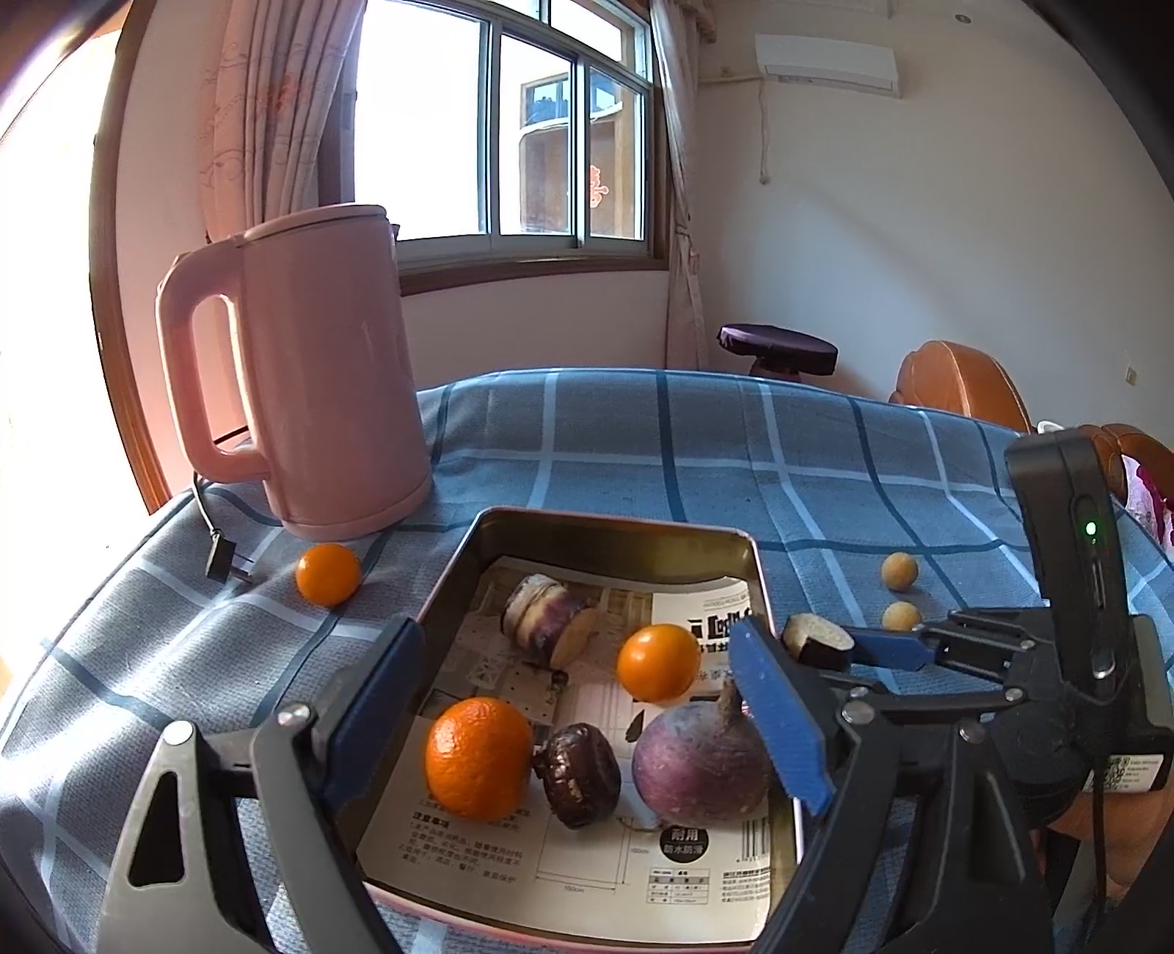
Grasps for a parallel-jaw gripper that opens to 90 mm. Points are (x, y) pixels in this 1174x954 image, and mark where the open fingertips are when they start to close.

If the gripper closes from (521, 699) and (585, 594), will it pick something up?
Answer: Yes

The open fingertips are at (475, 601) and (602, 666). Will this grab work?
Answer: No

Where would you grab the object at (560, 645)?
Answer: [[497, 616], [605, 663]]

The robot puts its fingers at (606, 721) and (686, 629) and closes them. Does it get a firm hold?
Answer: Yes

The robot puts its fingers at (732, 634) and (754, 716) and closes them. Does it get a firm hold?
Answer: No

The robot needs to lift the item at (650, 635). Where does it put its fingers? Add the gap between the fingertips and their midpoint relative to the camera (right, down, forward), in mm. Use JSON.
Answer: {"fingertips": [[616, 652], [699, 702]], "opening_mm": 47, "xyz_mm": [38, 80, 193]}

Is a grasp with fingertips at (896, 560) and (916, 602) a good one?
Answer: Yes

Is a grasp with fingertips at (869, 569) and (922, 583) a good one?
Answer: Yes

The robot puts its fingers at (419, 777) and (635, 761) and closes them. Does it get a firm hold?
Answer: Yes

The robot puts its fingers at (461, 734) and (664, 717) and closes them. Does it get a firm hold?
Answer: No

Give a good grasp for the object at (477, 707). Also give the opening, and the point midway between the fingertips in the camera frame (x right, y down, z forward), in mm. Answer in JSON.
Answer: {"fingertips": [[523, 854], [533, 709]], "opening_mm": 64, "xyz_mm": [-17, 103, 145]}

